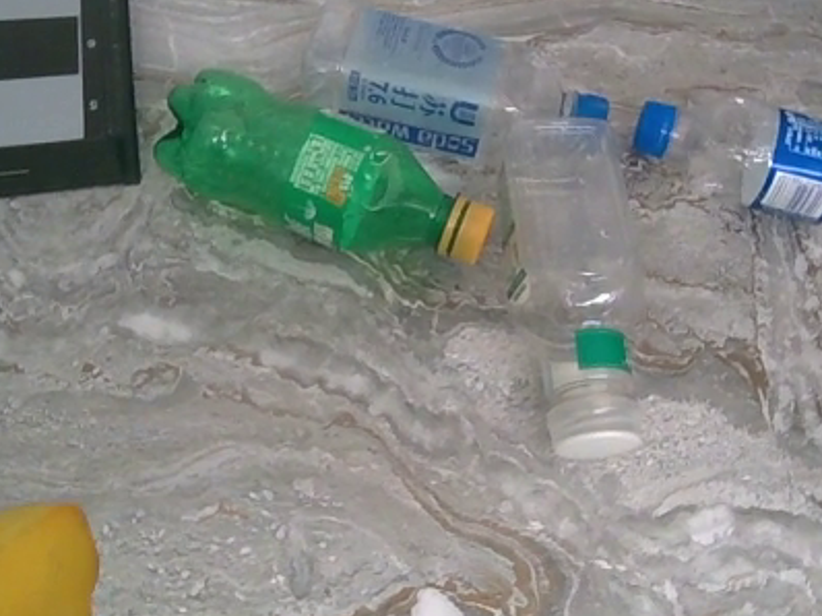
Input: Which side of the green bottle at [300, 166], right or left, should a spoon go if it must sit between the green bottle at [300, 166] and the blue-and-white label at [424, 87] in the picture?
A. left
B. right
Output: B
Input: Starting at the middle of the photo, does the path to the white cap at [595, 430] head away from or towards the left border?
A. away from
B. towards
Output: A
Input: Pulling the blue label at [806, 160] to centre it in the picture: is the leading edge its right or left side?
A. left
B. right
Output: A
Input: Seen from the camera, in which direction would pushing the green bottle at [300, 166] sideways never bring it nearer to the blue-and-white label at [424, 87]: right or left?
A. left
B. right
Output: A
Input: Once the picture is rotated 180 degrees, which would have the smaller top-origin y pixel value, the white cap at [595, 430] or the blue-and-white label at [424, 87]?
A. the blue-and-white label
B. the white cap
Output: B
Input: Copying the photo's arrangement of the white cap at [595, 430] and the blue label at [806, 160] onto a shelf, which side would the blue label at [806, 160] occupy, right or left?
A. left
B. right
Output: B
